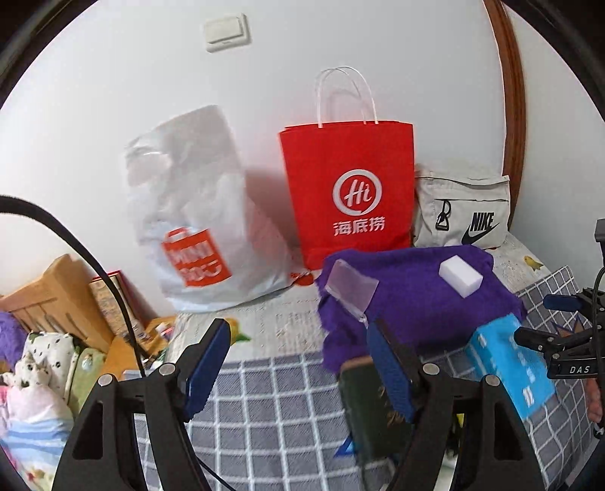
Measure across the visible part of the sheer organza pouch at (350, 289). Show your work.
Actual size ≈ 8.3 cm
Edge pixels: (328, 277), (370, 301)
Size in pixels = √((370 − 328)² + (301 − 277)²) = 48 px
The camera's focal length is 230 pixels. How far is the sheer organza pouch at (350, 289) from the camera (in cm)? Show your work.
Distance = focal length × actual size / size in pixels = 230 × 8.3 / 48 = 39.8 cm
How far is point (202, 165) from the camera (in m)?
0.254
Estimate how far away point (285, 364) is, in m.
0.297
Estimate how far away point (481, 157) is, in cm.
48.5
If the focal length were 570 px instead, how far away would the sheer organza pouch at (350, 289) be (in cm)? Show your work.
Distance = focal length × actual size / size in pixels = 570 × 8.3 / 48 = 98.6 cm
